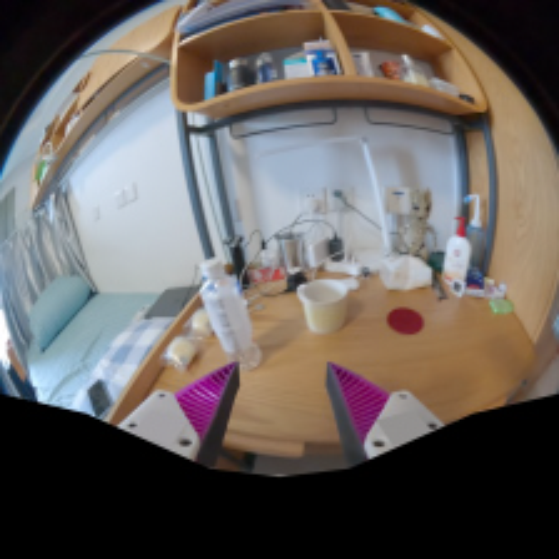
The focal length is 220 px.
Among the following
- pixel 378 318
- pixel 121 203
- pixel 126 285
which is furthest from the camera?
pixel 126 285

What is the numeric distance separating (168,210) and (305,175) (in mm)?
583

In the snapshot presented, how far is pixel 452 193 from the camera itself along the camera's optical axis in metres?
0.510

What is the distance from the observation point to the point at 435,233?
1.961 ft

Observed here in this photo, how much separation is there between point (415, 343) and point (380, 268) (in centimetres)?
28.9

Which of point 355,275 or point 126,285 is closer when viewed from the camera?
point 355,275

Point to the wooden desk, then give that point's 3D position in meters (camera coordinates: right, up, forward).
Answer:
[300, 370], at (0.038, -0.175, 0.387)

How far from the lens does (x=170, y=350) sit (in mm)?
419

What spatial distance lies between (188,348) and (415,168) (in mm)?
805

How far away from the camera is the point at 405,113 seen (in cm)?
43.0

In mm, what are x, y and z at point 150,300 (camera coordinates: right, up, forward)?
(-672, -116, 982)

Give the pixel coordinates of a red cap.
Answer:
[460, 230]

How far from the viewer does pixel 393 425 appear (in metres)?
0.065

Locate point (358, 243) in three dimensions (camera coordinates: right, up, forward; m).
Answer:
(0.257, 0.116, 0.689)

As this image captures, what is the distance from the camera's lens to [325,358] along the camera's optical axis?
0.404 meters

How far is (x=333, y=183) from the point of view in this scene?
0.614m

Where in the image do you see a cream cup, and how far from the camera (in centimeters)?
[325,305], 43.2 centimeters

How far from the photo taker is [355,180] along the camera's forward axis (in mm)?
594

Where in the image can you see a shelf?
[320,96]

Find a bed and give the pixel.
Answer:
(76, 338)

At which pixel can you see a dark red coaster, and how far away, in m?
(405,320), 0.444 m

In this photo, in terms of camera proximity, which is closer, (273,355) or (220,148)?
(273,355)

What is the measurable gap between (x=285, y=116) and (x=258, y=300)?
22.56 inches
